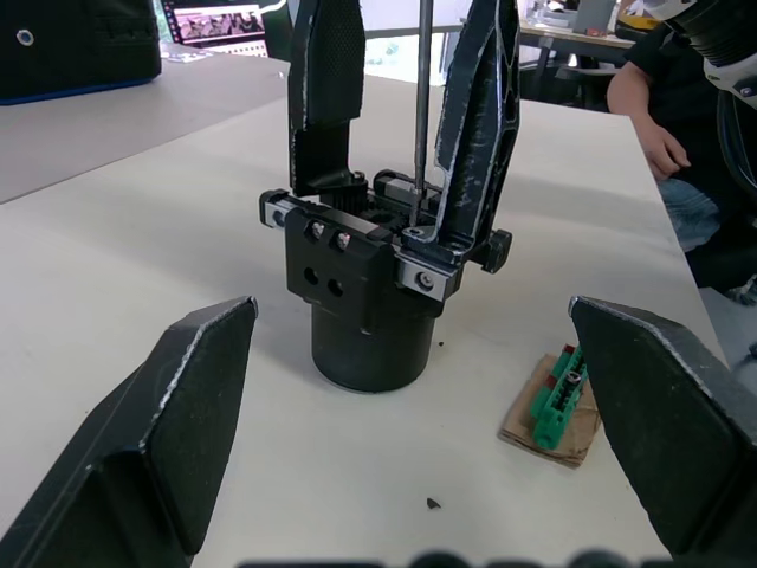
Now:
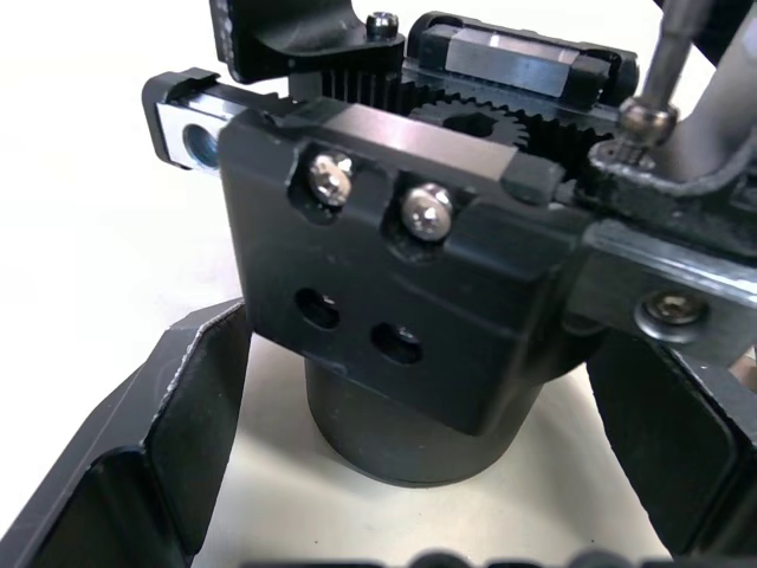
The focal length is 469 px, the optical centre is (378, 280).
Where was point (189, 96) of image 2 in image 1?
[277, 200]
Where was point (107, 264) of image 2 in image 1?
[216, 279]
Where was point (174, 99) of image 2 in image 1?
[271, 201]
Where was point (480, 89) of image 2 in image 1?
[397, 205]
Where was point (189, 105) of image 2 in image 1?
[276, 203]
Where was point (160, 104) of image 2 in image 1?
[265, 202]
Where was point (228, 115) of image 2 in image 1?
[290, 208]
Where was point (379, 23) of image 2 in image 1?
[355, 176]
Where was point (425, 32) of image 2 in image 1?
[377, 179]
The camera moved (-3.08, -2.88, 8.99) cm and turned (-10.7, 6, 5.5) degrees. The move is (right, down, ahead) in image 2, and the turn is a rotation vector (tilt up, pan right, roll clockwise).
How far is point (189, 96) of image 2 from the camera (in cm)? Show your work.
Same point in image 1: (277, 200)
Lens distortion: small
Corrected for the turn = (277, 200) rotated by (10.7, -6, -5.5) degrees = (205, 115)
Parallax in y = 115 − 96 = 19 px
Pixels from centre = 115 − 280 = -165 px
Depth = (focal length × move down − pixels from centre × move ahead) / parallax = (469 × (-2.88) − (-165) × 8.99) / 19 = (-1350.72 − (-1483.35)) / 19 = 132.63 / 19 = 7.0 cm
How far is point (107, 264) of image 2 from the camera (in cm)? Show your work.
Same point in image 1: (216, 279)
Lens distortion: small
Corrected for the turn = (216, 279) rotated by (10.7, -6, -5.5) degrees = (152, 208)
Parallax in y = 208 − 264 = -56 px
Pixels from centre = 208 − 280 = -72 px
Depth = (focal length × move down − pixels from centre × move ahead) / parallax = (469 × (-2.88) − (-72) × 8.99) / (-56) = (-1350.72 − (-647.28)) / (-56) = -703.44 / (-56) = 12.6 cm
